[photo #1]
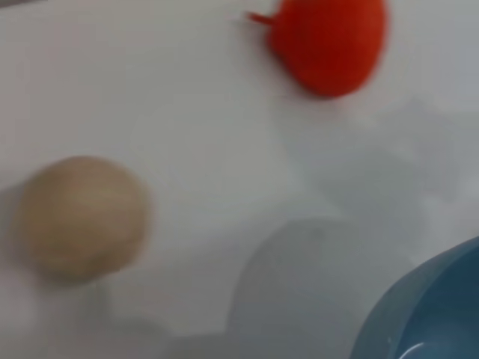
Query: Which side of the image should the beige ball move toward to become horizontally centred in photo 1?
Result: right
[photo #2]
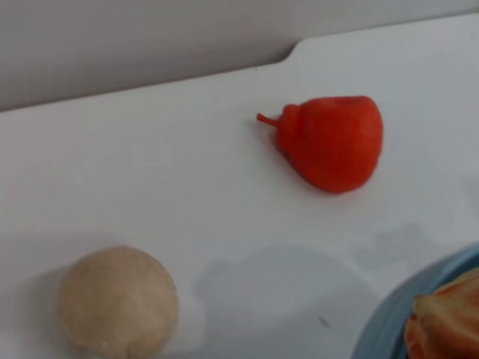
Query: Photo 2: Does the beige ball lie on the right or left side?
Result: left
